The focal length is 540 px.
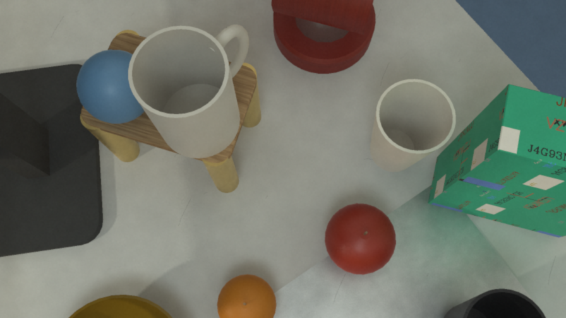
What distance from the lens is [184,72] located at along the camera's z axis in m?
0.493

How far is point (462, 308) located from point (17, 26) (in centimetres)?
61.0

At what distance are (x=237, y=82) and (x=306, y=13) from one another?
107 mm

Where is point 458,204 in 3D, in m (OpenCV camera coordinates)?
(0.189, 0.049, 0.580)

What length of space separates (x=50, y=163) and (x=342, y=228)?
339 millimetres

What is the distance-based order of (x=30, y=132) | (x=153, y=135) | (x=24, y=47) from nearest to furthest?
(x=153, y=135) → (x=30, y=132) → (x=24, y=47)

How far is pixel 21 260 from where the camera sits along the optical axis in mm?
592

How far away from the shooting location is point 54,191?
603mm

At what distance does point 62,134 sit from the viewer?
62.2cm

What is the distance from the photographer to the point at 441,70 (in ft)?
2.150

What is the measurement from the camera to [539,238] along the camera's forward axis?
599mm

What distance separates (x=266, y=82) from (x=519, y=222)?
32.7 centimetres

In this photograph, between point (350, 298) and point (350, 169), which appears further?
point (350, 169)

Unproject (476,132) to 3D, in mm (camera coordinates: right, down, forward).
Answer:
(174, -24, 482)

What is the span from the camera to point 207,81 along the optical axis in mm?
513

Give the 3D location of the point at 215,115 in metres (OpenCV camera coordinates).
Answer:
(-0.054, -0.035, 0.423)

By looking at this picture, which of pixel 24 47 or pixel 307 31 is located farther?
pixel 24 47

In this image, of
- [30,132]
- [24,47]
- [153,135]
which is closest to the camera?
[153,135]

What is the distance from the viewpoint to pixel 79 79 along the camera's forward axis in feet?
1.528

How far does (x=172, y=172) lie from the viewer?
0.620m

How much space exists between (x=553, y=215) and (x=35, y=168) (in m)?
0.535

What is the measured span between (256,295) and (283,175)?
0.150 meters

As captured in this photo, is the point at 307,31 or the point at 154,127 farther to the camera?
the point at 307,31
